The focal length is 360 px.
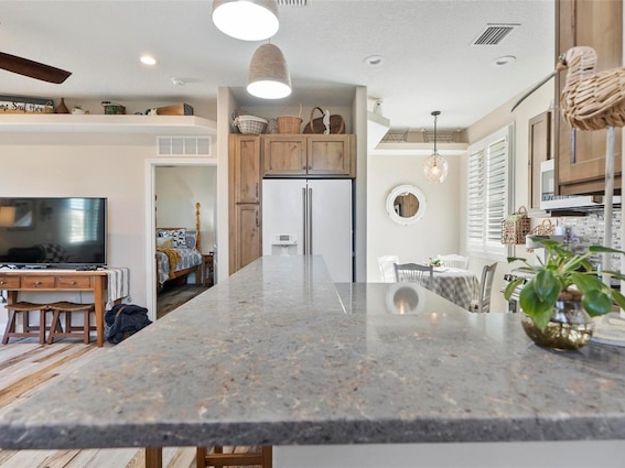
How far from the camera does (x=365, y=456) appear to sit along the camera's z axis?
566 millimetres

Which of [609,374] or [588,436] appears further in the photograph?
[609,374]

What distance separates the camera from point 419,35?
277cm

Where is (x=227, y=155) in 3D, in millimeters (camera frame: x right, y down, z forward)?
(-927, -854, 3895)

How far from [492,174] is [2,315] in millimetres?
6310

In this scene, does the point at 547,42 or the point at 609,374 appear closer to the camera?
the point at 609,374

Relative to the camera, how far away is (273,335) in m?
0.68

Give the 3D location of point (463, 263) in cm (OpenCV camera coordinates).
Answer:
(215, 43, 508)

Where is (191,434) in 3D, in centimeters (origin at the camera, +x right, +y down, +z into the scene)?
(-13, 21, 38)

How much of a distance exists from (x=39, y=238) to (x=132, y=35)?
8.68ft

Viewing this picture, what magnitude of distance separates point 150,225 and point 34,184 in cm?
148

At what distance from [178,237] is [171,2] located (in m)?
5.94

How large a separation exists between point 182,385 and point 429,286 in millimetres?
3517

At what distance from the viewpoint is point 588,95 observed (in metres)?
0.66

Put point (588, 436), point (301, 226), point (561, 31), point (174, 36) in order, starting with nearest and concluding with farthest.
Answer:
point (588, 436) < point (561, 31) < point (174, 36) < point (301, 226)

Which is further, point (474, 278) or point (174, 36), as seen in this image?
point (474, 278)

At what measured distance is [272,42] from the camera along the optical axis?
2.88m

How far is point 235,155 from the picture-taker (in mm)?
3885

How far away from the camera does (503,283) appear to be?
14.0ft

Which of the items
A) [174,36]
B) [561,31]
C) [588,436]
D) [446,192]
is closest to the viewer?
[588,436]

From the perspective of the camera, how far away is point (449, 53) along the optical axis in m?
3.04

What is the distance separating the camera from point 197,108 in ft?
14.1

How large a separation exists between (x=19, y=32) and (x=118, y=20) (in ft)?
2.91
